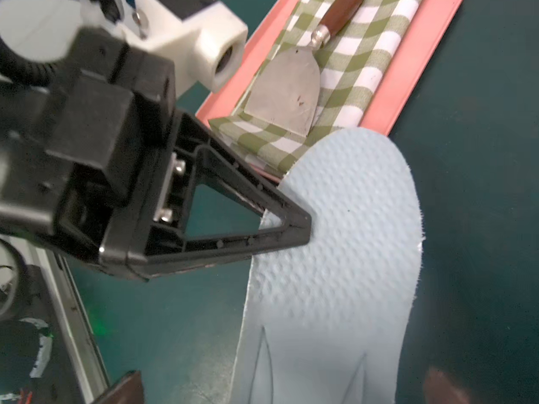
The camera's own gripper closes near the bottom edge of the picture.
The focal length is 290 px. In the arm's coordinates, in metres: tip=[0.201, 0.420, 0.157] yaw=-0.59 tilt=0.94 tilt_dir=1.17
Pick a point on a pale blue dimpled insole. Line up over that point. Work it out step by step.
Pale blue dimpled insole: pixel (301, 338)
Where the gripper would land: (324, 384)
Gap right in the image ≈ 0.002 m
Gap up in the image ≈ 0.020 m
Image right, in the arm's axes = (cos(yaw), sin(yaw)) = (cos(-0.59), sin(-0.59)) = (0.831, -0.556)
Image up, in the arm's axes = (-sin(yaw), cos(yaw)) = (0.556, 0.831)
Move = gap right · image right + gap up · image up = 0.002 · (0.831, -0.556) + 0.020 · (0.556, 0.831) = (0.013, 0.016) m
New position = tip + move = (0.201, 0.420) + (0.013, 0.016) = (0.214, 0.436) m
Distance to move = √(0.013² + 0.016²) = 0.021 m
Lined up already (within 0.02 m)? 0.021 ≥ 0.02, so no
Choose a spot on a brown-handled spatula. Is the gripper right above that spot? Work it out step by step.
Brown-handled spatula: pixel (284, 95)
Where the gripper would land: (324, 384)
Gap right in the image ≈ -0.023 m
Gap up in the image ≈ 0.264 m
Image right, in the arm's axes = (cos(yaw), sin(yaw)) = (cos(-0.59), sin(-0.59)) = (0.831, -0.556)
Image up, in the arm's axes = (-sin(yaw), cos(yaw)) = (0.556, 0.831)
Move = gap right · image right + gap up · image up = -0.023 · (0.831, -0.556) + 0.264 · (0.556, 0.831) = (0.128, 0.232) m
New position = tip + move = (0.201, 0.420) + (0.128, 0.232) = (0.329, 0.652) m
Distance to move = √(0.128² + 0.232²) = 0.265 m
Lined up (within 0.02 m)? 0.265 ≥ 0.02, so no
